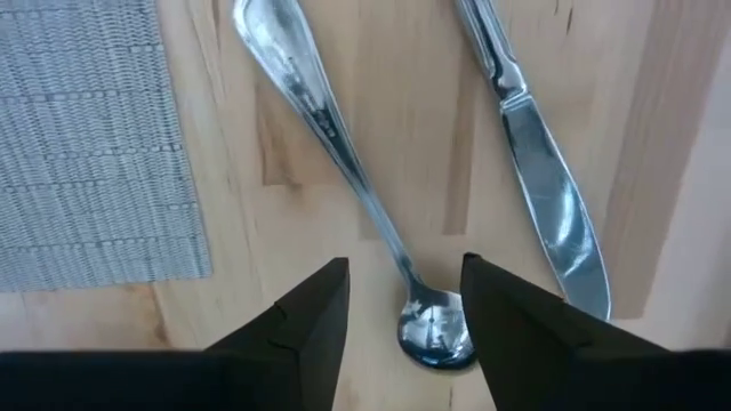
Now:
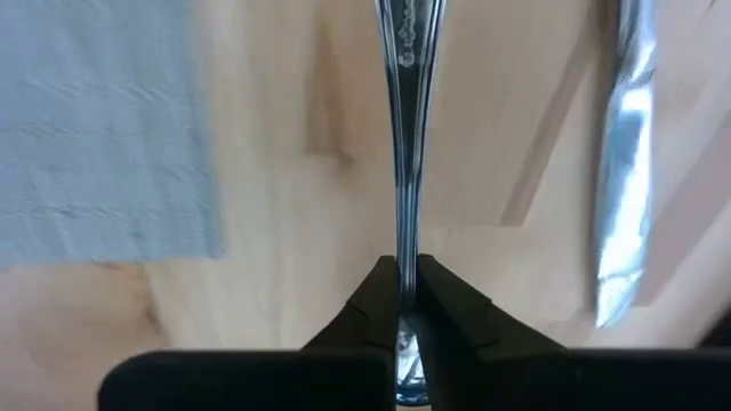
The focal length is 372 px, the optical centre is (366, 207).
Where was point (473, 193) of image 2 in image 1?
[409, 206]
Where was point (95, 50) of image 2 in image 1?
[113, 125]
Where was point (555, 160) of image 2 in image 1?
[475, 170]
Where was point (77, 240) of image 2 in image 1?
[104, 267]
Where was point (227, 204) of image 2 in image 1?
[210, 230]
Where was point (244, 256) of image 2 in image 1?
[228, 274]
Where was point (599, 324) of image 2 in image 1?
hidden
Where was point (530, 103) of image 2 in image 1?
[435, 125]
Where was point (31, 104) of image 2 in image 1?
[75, 166]
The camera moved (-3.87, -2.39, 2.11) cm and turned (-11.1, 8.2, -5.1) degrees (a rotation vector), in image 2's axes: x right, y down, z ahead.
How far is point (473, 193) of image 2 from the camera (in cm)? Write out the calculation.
Match in image 1: (409, 206)
Lens distortion: small
Without the rotation = (409, 206) rotated by (11.1, -8.2, 5.1) degrees = (359, 135)
Shift in x = 359 - 473 = -114 px
Pixels from centre = 359 - 366 = -7 px
Depth = (focal length × move right - pixels from centre × move ahead) / shift = (372 × (-3.87) - (-7) × 2.11) / (-114) = (-1439.64 - (-14.77)) / (-114) = -1424.87 / (-114) = 12.5 cm
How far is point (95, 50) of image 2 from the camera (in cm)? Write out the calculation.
Match in image 1: (113, 125)
Lens distortion: small
Without the rotation = (113, 125) rotated by (11.1, -8.2, 5.1) degrees = (15, -1)
Shift in x = 15 - 95 = -80 px
Pixels from centre = 15 - 366 = -351 px
Depth = (focal length × move right - pixels from centre × move ahead) / shift = (372 × (-3.87) - (-351) × 2.11) / (-80) = (-1439.64 - (-740.61)) / (-80) = -699.03 / (-80) = 8.7 cm
